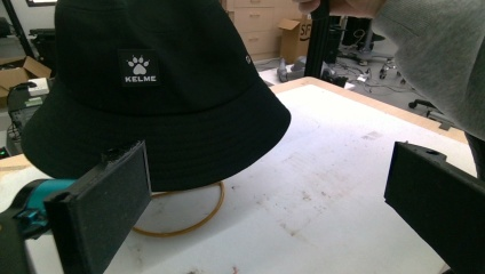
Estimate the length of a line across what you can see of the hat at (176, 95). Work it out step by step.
True size ~ 23.6 cm
Opposite edges: (48, 95), (273, 95)
Size in pixels = 273 - 48 = 225 px
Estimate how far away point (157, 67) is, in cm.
21.4
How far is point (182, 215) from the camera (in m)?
0.357
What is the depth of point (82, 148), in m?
0.216
